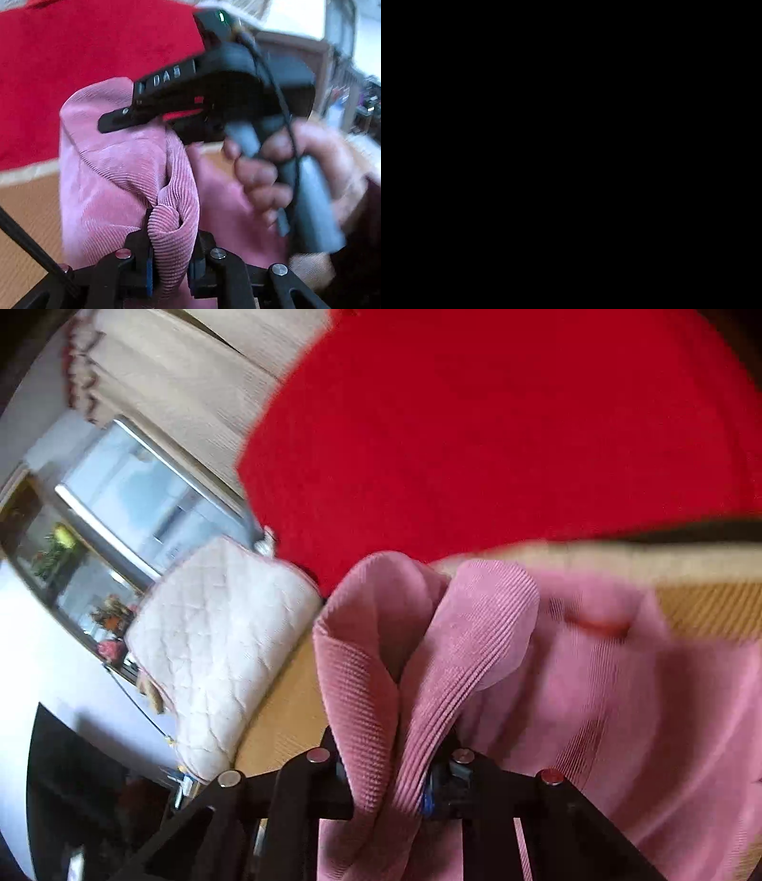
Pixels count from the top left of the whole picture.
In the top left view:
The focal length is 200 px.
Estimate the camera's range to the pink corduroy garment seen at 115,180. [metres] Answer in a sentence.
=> From where the picture was taken, the pink corduroy garment seen at 115,180 is about 0.124 metres away.
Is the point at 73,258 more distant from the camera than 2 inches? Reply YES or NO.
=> YES
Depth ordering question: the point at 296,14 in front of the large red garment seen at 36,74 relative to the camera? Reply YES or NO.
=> NO
